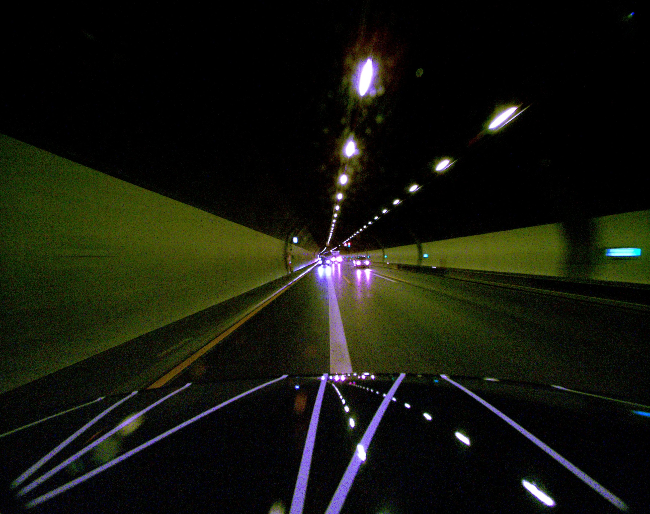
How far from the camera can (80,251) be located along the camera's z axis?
3.65 metres

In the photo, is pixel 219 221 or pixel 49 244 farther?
pixel 219 221

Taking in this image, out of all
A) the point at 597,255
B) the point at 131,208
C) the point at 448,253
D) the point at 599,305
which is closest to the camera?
the point at 131,208

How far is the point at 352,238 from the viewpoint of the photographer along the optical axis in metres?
72.8

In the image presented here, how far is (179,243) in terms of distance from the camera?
6141 mm

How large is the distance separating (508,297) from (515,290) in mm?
1693

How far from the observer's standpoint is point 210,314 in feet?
21.9

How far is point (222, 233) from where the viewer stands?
27.7 ft

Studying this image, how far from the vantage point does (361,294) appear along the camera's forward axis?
9760mm

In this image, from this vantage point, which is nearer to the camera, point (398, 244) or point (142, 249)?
point (142, 249)

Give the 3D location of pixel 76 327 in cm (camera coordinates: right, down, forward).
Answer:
(-379, 104, 347)

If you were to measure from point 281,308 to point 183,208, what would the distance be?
4.09 metres

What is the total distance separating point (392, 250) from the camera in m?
44.7

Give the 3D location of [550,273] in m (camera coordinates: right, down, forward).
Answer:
(12.78, 0.82, 13.01)

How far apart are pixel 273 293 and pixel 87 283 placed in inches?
282

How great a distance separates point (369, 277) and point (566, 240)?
1096 centimetres

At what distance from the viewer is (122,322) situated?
419cm

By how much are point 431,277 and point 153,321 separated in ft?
48.0

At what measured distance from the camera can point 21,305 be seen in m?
2.91

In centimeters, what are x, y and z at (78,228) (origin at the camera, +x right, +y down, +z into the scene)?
(-394, -50, 363)

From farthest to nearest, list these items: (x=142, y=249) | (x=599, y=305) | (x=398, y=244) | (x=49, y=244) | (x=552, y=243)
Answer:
(x=398, y=244) → (x=552, y=243) → (x=599, y=305) → (x=142, y=249) → (x=49, y=244)

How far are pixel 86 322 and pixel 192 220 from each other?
11.8 feet
